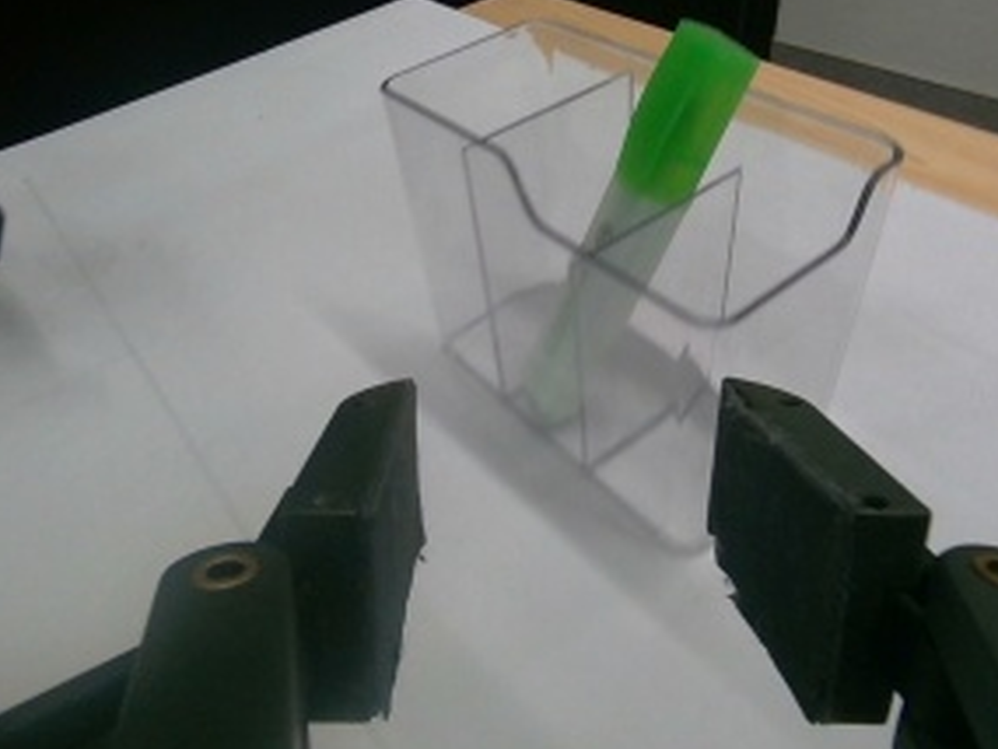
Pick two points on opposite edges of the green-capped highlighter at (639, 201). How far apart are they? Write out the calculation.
Actual span ≈ 12.3 cm
Edges: (532, 417), (723, 35)
Span in pixels = √((723 − 532)² + (417 − 35)²) = 427 px
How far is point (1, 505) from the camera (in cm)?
25.8
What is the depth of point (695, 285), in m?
0.22
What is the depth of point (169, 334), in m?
0.32
